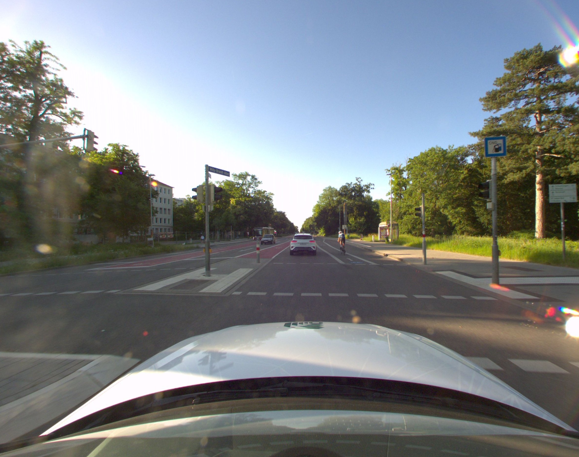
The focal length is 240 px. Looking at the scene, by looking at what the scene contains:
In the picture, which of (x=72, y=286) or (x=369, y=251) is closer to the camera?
(x=72, y=286)

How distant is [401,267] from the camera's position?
33.7ft

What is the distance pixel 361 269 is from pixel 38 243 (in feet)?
81.4

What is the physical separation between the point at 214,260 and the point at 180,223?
231 feet

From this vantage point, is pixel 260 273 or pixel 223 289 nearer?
pixel 223 289

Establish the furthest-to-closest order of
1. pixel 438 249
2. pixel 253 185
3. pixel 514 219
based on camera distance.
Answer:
pixel 253 185
pixel 514 219
pixel 438 249

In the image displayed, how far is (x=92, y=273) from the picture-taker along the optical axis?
1100 cm

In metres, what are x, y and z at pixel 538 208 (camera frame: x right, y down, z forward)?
(34.79, -2.71, 31.63)

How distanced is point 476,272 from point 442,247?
34.6 ft

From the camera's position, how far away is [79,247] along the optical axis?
71.0ft

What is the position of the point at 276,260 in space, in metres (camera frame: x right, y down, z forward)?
(-0.68, 1.76, 13.34)

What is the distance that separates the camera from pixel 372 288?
6377mm

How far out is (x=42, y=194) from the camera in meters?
20.2

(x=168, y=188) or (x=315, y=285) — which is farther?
(x=168, y=188)

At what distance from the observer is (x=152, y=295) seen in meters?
6.05

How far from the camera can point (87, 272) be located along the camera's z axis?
1191 cm

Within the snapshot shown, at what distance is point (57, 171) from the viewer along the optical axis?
2220 centimetres

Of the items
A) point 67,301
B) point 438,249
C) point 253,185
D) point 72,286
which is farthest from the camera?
point 253,185

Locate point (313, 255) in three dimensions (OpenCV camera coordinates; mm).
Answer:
(1638, 1742, 15697)

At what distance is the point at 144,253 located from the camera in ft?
70.4

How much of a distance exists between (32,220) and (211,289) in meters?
22.4

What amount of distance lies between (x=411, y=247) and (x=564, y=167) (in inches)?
864

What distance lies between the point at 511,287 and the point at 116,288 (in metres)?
11.0
